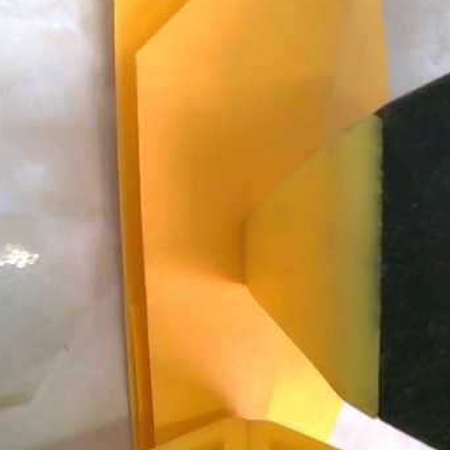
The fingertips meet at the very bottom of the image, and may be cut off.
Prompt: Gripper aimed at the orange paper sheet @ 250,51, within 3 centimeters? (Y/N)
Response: N

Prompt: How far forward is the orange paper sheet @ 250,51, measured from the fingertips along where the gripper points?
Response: approx. 5.3 centimeters

